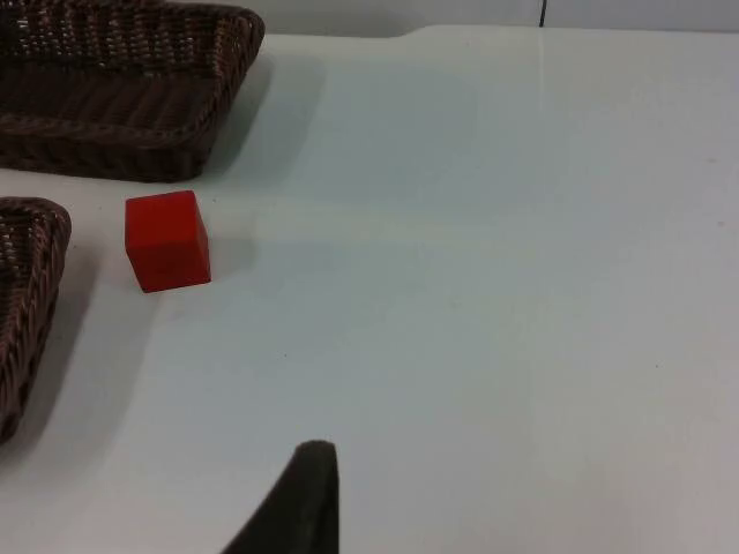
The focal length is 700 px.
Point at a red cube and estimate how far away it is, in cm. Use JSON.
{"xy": [169, 240], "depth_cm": 46.9}
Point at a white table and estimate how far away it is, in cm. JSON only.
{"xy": [485, 254], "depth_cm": 51.9}
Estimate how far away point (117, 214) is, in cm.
56.3
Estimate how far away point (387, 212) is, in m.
0.55
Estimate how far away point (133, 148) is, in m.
0.52
